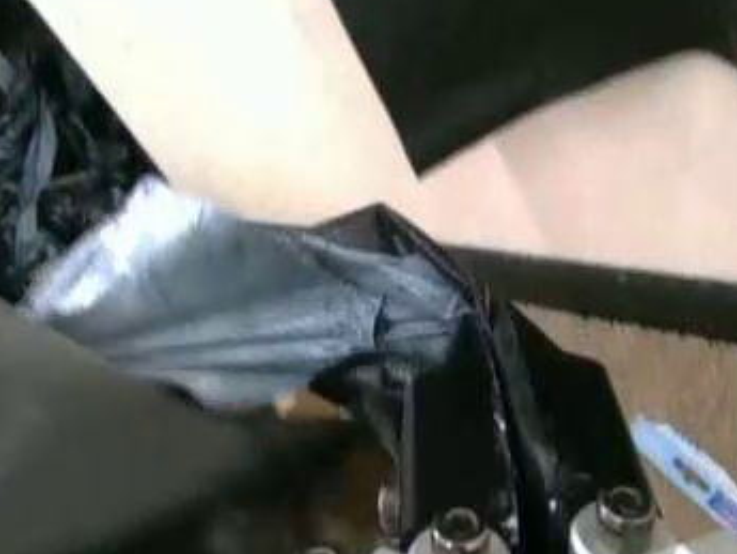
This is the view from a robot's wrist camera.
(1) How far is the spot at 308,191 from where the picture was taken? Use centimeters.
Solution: About 70.1 centimeters.
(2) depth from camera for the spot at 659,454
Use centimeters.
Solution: Looks like 50.4 centimeters.
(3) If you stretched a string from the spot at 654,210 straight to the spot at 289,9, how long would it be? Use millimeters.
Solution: Somewhere around 287 millimeters.
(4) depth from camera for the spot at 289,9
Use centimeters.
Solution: The spot at 289,9 sits about 52.8 centimeters away.
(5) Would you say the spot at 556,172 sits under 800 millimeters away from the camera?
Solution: Yes
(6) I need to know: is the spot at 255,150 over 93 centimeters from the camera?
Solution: No
